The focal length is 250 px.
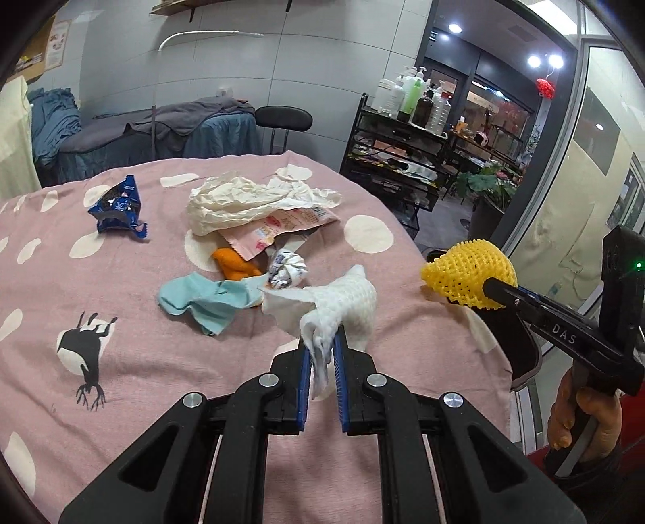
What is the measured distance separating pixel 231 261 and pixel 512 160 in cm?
497.6

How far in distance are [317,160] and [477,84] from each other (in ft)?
12.918

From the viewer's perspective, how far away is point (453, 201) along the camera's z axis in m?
3.162

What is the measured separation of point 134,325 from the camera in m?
0.161

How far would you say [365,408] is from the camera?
0.068m

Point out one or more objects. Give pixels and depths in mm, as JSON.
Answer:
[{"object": "orange peel", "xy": [234, 264], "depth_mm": 248}, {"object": "pink wrapper", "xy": [278, 230], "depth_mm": 269}]

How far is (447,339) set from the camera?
20.0 cm

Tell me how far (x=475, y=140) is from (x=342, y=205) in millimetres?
4342

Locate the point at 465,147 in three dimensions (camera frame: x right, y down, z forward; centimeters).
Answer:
(238.8, -208.2, 330.4)

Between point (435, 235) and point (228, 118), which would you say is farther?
point (435, 235)

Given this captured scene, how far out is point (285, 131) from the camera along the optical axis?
47.04 inches

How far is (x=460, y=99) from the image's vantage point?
296.5cm

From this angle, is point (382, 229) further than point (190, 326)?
Yes

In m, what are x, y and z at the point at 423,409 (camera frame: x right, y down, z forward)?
(0.033, 0.046, 0.068)

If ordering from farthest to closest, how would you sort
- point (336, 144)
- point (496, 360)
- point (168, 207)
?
point (336, 144) > point (168, 207) > point (496, 360)

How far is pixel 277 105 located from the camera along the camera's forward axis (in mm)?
1160

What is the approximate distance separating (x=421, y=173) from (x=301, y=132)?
0.734 meters

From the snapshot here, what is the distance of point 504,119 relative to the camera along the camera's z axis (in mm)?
2926
